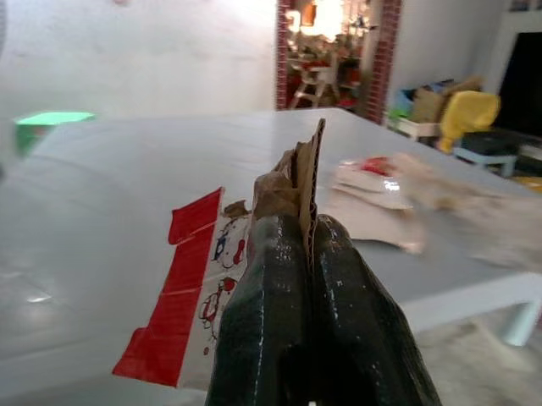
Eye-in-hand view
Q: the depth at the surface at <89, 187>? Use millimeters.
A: Estimated at 486mm.
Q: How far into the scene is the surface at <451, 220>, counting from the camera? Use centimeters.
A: Roughly 39.3cm from the viewpoint.
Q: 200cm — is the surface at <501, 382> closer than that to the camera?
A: Yes
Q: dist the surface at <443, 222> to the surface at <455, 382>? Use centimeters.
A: That's roughly 82.9cm.
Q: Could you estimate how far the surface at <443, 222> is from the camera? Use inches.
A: Roughly 15.3in.
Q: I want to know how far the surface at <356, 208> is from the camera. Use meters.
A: 0.405m, roughly.
